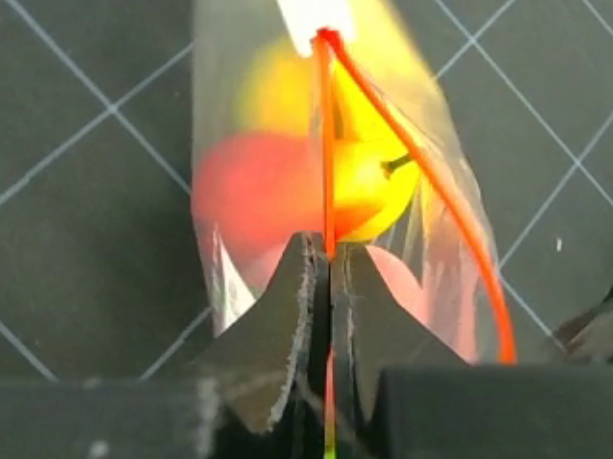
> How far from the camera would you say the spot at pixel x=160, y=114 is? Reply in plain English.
The distance from the camera to the spot at pixel x=160, y=114 is 39.4 cm.
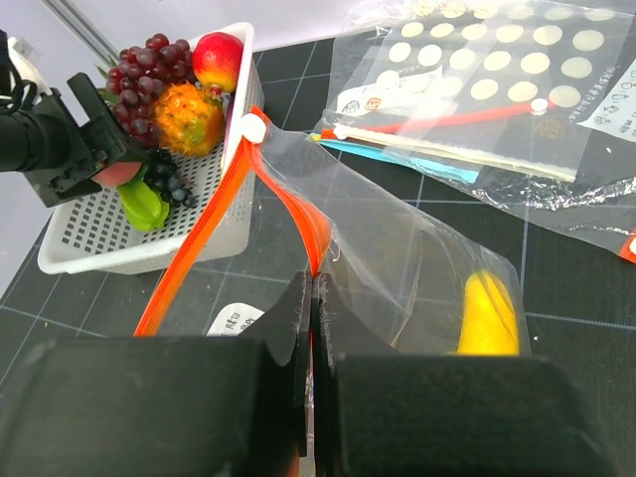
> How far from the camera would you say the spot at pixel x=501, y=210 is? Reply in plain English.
The distance from the camera to the spot at pixel x=501, y=210 is 37.2 cm.
